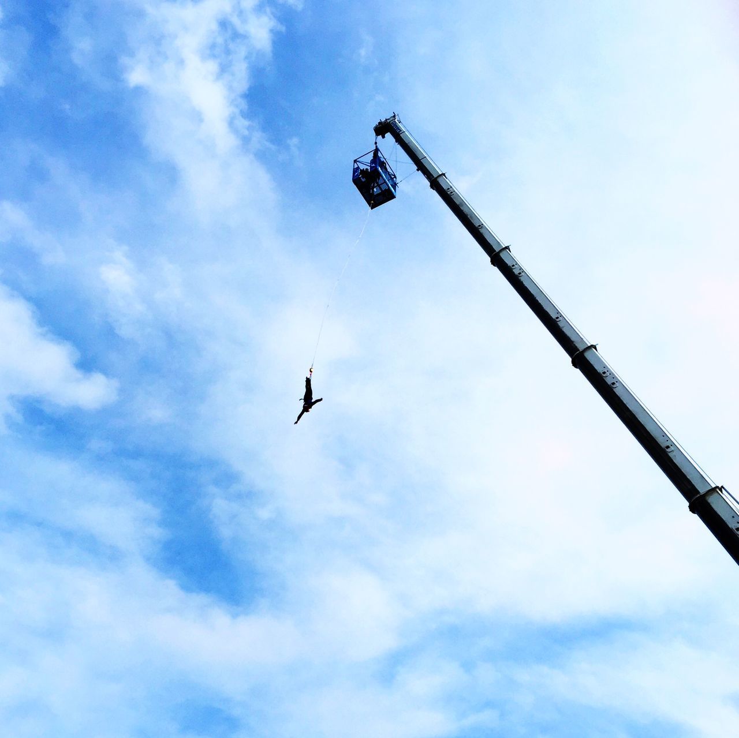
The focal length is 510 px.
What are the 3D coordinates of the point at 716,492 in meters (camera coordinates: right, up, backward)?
(7.93, -2.82, -11.73)

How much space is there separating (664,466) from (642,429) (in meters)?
1.06

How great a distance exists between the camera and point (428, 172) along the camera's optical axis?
23.8m

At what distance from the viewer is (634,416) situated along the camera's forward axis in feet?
44.8

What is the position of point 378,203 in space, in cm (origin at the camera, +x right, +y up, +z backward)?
(49, 912, -2827)

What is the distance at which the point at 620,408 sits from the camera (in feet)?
46.2

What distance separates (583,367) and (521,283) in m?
4.04

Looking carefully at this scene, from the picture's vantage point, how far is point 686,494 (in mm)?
12242

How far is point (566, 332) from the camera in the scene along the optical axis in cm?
1606

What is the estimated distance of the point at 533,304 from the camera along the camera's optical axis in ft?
56.6

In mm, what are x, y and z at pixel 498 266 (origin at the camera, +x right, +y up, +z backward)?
(4735, 3771, -18844)

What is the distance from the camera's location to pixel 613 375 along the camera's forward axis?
14.6 meters

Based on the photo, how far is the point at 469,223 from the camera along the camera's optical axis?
20469mm

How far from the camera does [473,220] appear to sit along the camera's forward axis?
20359 millimetres
